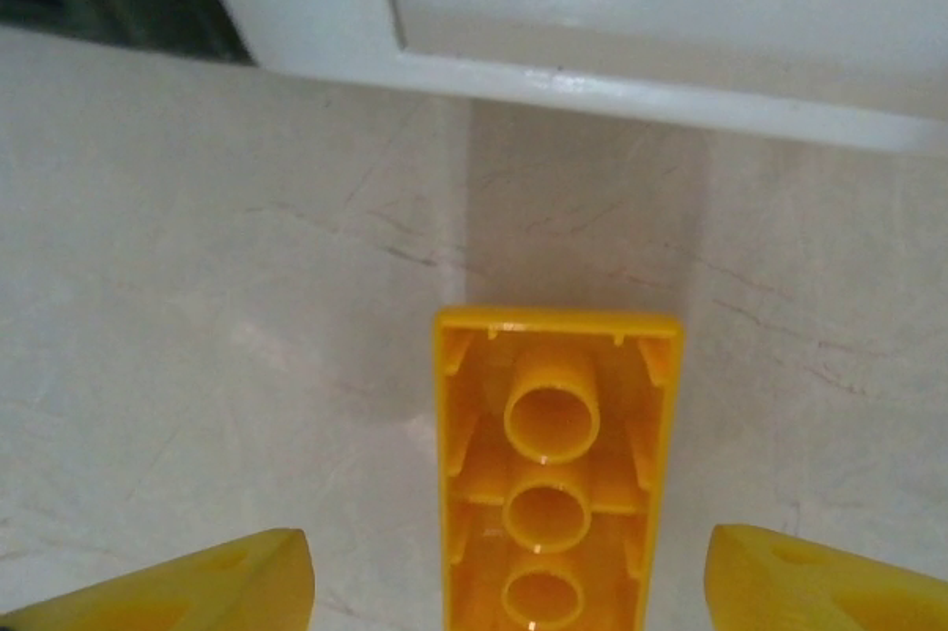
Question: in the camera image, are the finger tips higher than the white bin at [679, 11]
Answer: No.

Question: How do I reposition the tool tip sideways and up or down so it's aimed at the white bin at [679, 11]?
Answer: Move 0.013 m right and 0.073 m up.

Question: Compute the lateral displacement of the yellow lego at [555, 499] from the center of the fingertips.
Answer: Probably 0.007 m right.

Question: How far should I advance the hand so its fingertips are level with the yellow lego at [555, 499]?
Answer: About 0.005 m.

